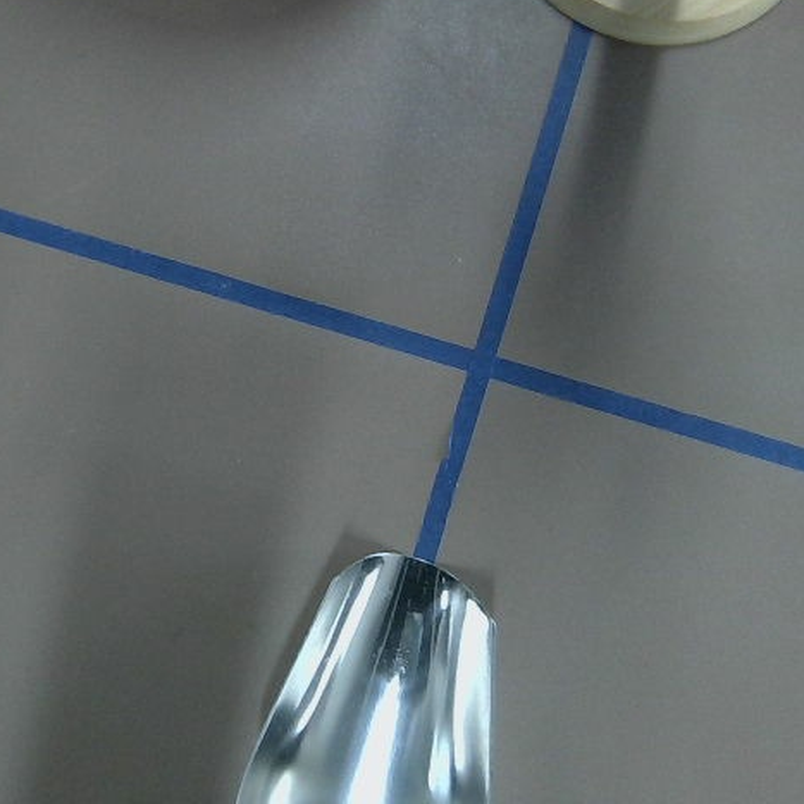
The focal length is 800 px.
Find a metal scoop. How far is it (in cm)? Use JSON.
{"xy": [379, 718], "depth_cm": 31.5}
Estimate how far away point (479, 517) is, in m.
0.34
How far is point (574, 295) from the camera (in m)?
0.35
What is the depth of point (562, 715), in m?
0.34
